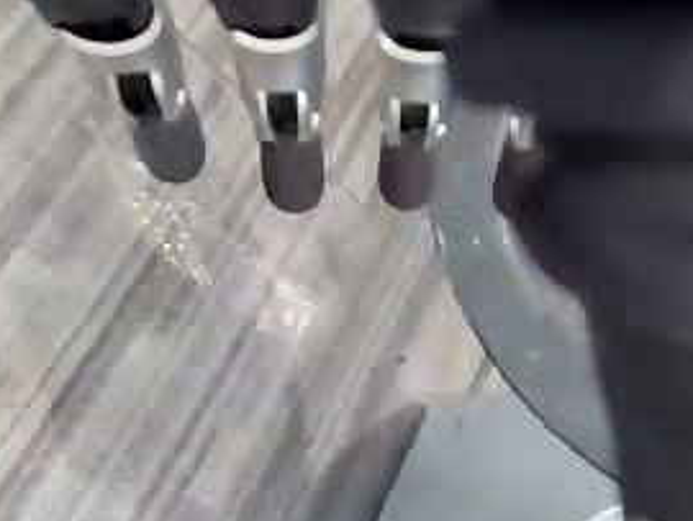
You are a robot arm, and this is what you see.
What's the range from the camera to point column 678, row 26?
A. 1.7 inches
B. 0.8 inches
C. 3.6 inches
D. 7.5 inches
A
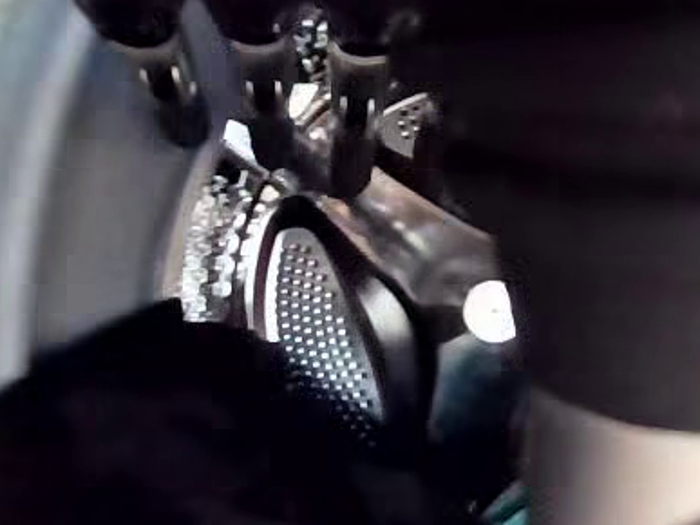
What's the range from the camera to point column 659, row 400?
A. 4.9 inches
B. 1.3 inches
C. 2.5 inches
C
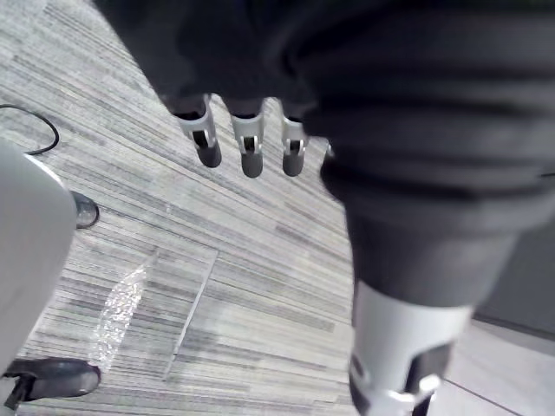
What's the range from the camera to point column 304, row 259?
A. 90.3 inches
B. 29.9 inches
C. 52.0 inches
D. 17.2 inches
B
